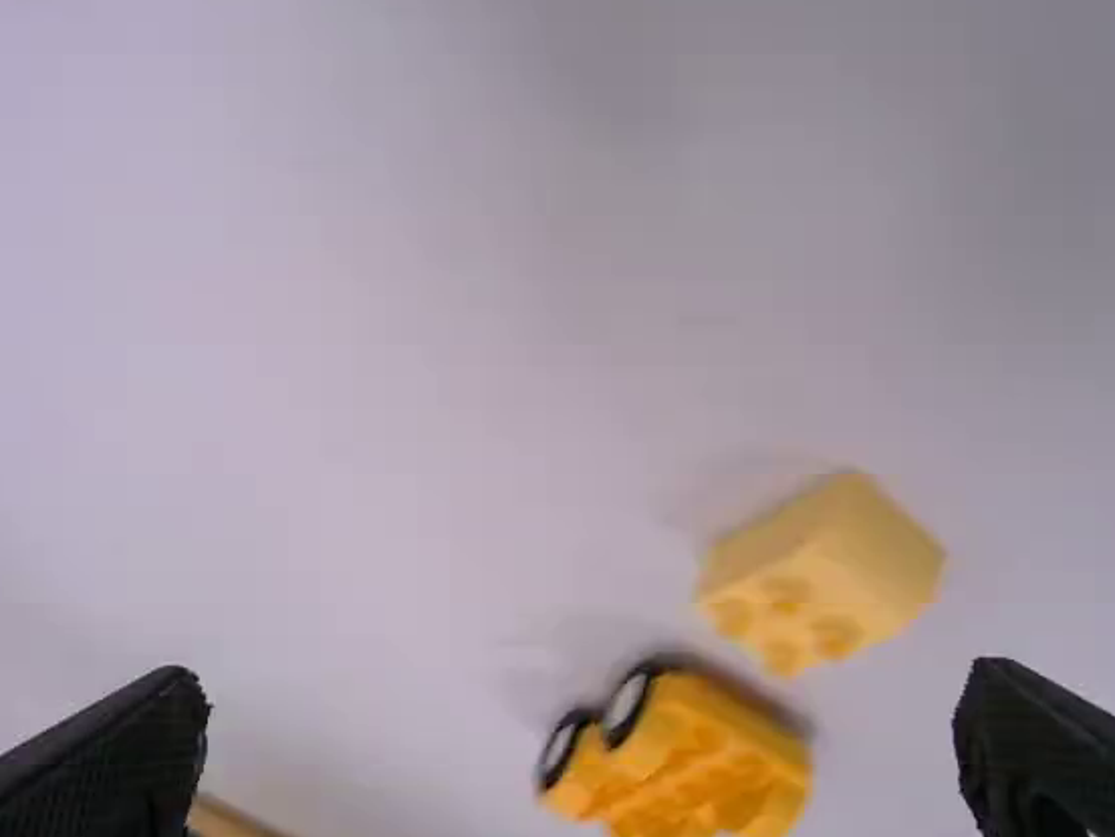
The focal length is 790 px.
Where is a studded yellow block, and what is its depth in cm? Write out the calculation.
Pixel: (821, 573)
Edges: (723, 635), (915, 520)
Size in the image = √((915 - 723)² + (635 - 520)²) = 224 px
Actual size ≈ 4.9 cm
Distance = focal length × actual size / size in the image = 790 × 4.9 / 224 = 17.3 cm
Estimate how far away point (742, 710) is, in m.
0.226
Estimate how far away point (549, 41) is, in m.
0.128
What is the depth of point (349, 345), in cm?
18.6
